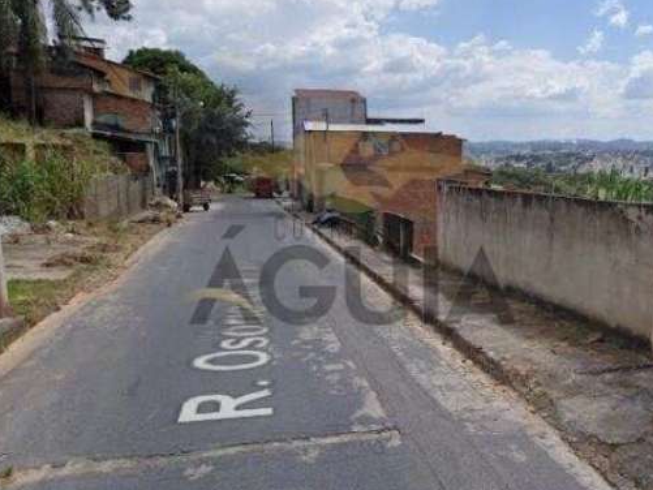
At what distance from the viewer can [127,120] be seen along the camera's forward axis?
1303 inches

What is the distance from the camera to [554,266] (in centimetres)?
729

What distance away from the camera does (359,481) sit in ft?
11.9

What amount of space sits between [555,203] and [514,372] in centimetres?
291

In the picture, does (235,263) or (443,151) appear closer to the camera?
(235,263)

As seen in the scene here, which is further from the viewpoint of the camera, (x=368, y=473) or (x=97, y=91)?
(x=97, y=91)

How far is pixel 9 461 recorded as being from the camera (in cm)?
398

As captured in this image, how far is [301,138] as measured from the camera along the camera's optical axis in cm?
4119

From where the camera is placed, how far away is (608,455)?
3804 mm

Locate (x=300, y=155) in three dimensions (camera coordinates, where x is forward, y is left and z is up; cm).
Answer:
(4298, 199, 690)

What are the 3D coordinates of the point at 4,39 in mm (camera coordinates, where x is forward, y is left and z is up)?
(24609, 14011, 8964)

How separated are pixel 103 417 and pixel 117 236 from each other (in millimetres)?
13595

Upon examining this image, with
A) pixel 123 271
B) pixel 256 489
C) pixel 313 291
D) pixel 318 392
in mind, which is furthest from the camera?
pixel 123 271

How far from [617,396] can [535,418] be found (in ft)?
2.61

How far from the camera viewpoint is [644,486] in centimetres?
342

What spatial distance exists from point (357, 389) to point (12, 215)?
15.6m

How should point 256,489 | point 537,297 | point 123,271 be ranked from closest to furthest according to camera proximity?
point 256,489 → point 537,297 → point 123,271

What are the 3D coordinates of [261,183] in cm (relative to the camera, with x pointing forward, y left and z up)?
(4828, 558, 536)

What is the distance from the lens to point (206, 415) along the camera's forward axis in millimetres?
4632

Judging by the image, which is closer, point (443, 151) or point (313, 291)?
point (313, 291)

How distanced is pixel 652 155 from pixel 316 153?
26.0 metres

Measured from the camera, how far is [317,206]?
28698mm

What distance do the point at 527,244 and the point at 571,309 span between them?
4.36 feet
